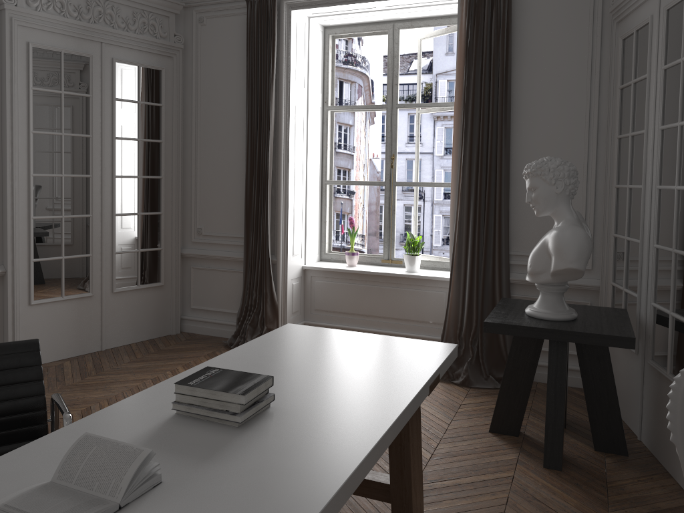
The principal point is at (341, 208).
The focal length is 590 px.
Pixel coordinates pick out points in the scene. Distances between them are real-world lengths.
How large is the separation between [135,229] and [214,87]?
1.50 m

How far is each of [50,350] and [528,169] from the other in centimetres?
392

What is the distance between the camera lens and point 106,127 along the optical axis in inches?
199

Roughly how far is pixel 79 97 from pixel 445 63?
510 centimetres

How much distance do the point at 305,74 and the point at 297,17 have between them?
52cm

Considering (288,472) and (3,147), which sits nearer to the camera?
(288,472)

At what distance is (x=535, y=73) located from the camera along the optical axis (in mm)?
4462

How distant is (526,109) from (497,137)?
0.30 meters

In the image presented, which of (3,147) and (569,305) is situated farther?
(3,147)

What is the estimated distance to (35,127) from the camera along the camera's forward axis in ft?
15.0

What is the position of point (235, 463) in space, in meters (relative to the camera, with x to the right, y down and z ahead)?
(-0.28, 0.68, 1.58)

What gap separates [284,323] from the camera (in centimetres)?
536

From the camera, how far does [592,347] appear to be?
334 cm

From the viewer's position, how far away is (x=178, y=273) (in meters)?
5.66

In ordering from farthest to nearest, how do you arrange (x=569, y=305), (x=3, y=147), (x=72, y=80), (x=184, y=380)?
(x=72, y=80) > (x=3, y=147) > (x=569, y=305) > (x=184, y=380)

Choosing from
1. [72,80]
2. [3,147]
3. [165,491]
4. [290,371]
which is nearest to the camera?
[165,491]

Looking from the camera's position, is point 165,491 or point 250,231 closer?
point 165,491

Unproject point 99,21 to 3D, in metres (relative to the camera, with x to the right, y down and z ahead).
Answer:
(-2.03, -1.56, 4.93)

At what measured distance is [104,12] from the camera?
4960mm

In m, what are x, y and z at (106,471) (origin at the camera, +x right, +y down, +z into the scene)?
(-0.56, 0.63, 1.41)

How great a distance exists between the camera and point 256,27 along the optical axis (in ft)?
17.2

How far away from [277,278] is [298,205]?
0.71 metres

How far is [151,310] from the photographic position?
5.47 meters
